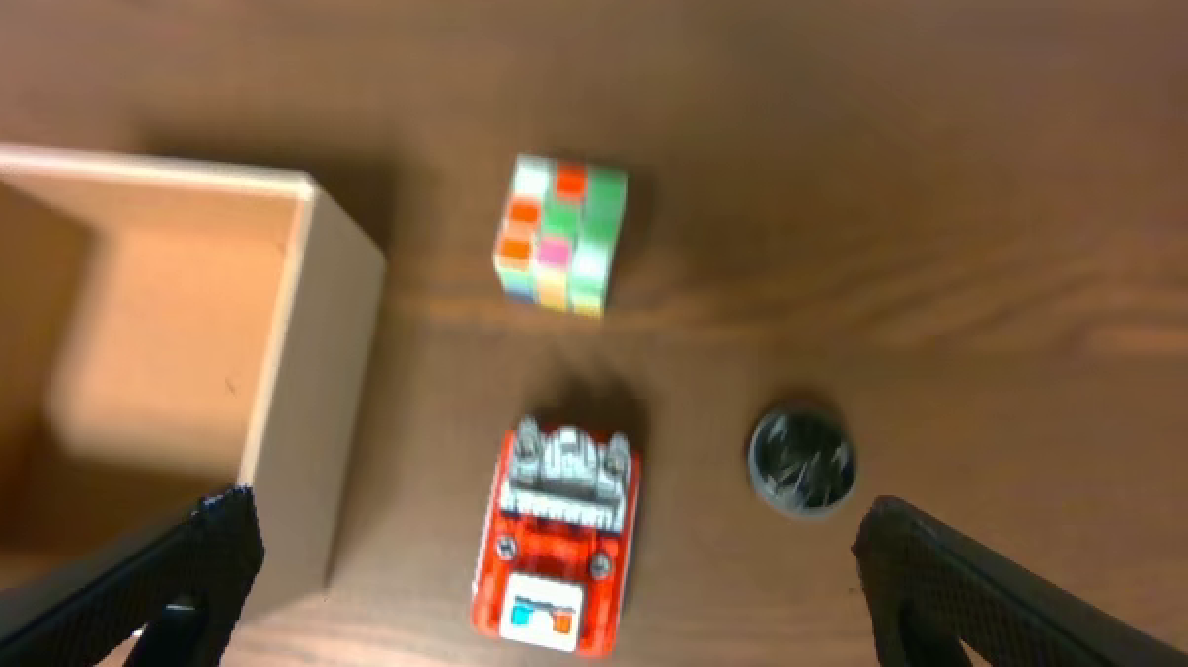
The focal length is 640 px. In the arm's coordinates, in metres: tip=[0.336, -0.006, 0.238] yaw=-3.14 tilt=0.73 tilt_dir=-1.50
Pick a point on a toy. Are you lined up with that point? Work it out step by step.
Toy: pixel (553, 557)
Where the gripper would land if lowered vertically: (579, 518)
Error right in the image ≈ -0.011 m
Error up in the image ≈ -0.016 m
Image right, in the arm's axes = (cos(yaw), sin(yaw)) = (cos(-3.14), sin(-3.14)) = (-1.000, -0.002)
Image up, in the arm's axes = (-sin(yaw), cos(yaw)) = (0.002, -1.000)
Move = error right × image right + error up × image up = -0.011 × (-1.000, -0.002) + (-0.016) × (0.002, -1.000) = (0.011, 0.016) m
New position = tip + move = (0.336, -0.006) + (0.011, 0.016) = (0.347, 0.010) m
Distance to move = √(0.011² + 0.016²) = 0.019 m
Lined up (within 0.02 m)? 0.019 < 0.02, so yes
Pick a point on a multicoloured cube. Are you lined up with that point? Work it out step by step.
Multicoloured cube: pixel (567, 200)
Where the gripper would land if lowered vertically: (579, 518)
Error right in the image ≈ -0.005 m
Error up in the image ≈ 0.148 m
Image right, in the arm's axes = (cos(yaw), sin(yaw)) = (cos(-3.14), sin(-3.14)) = (-1.000, -0.002)
Image up, in the arm's axes = (-sin(yaw), cos(yaw)) = (0.002, -1.000)
Move = error right × image right + error up × image up = -0.005 × (-1.000, -0.002) + 0.148 × (0.002, -1.000) = (0.005, -0.148) m
New position = tip + move = (0.336, -0.006) + (0.005, -0.148) = (0.341, -0.154) m
Distance to move = √(0.005² + (-0.148)²) = 0.148 m
Lined up (within 0.02 m)? 0.148 ≥ 0.02, so no
